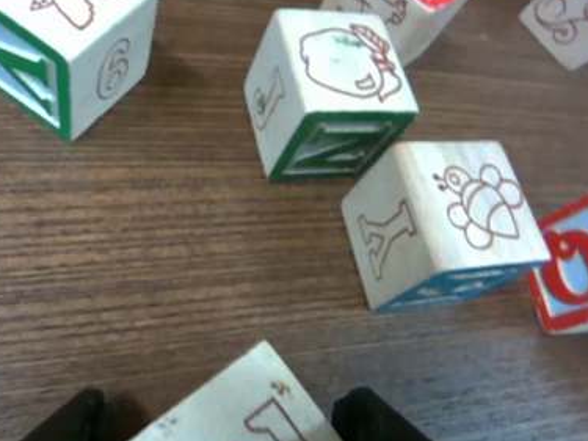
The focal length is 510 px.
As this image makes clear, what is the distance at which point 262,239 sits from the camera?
0.425 feet

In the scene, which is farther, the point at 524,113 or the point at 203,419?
the point at 524,113

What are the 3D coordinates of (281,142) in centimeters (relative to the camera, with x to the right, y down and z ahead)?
(-0.3, -1.9, 12.5)

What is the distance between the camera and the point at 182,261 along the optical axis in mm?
119

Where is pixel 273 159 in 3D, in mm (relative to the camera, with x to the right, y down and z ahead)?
(-5, -15, 130)

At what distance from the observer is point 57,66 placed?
101mm

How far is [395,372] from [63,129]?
100mm

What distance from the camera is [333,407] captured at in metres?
0.12

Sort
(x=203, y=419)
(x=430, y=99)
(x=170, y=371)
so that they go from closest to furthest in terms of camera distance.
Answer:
(x=203, y=419), (x=170, y=371), (x=430, y=99)

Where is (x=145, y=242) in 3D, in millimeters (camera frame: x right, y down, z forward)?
(-35, 5, 118)

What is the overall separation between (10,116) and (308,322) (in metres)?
0.09

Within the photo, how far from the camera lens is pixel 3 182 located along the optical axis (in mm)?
111

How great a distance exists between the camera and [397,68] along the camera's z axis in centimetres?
12.8

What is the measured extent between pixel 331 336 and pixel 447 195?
0.138ft

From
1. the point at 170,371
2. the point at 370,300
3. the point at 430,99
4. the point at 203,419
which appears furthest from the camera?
the point at 430,99

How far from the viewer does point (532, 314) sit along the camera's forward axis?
0.488ft

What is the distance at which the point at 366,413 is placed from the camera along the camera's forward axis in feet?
0.27

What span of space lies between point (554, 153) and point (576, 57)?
47 mm

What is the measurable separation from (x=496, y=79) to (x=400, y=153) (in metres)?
0.10

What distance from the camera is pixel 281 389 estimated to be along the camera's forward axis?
3.42 inches

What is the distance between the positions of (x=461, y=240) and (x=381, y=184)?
0.074ft

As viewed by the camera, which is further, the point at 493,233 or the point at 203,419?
the point at 493,233
